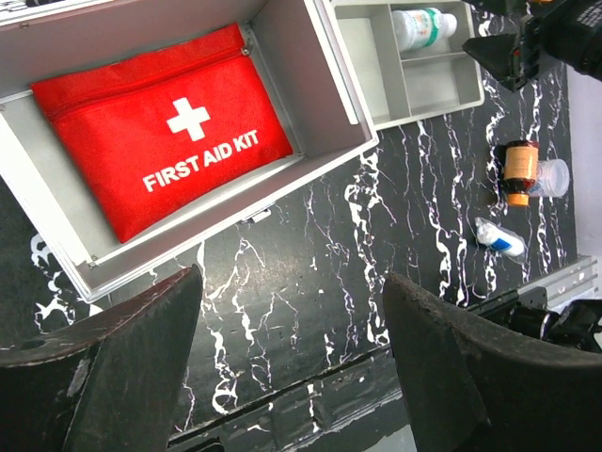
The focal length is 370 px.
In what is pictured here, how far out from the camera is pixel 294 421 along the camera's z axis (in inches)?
16.84

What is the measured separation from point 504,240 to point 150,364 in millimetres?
576

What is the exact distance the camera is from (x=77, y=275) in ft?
0.70

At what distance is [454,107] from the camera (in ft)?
1.59

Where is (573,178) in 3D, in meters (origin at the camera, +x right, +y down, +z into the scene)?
(0.542, -0.097, 0.707)

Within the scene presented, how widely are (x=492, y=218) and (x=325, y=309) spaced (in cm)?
33.3

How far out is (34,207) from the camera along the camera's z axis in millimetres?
203

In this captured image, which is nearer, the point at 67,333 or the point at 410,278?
the point at 67,333

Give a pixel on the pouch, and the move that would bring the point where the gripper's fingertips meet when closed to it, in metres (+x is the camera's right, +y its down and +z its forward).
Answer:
(169, 131), offset (-0.103, -0.100, 0.159)

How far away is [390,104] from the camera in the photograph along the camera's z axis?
0.47 m

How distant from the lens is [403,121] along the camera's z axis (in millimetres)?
442

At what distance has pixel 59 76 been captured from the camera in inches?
11.19

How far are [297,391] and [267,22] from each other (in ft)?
1.30

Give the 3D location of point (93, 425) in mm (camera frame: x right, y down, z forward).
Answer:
(-39, 38, 71)

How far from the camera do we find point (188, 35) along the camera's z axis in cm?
32.8

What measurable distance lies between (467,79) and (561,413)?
55.9 cm

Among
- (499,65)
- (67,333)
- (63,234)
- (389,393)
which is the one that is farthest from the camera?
(389,393)

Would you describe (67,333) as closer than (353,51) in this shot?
Yes

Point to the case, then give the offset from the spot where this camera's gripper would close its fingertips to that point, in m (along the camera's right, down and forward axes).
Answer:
(311, 85), offset (0.018, -0.150, 0.187)
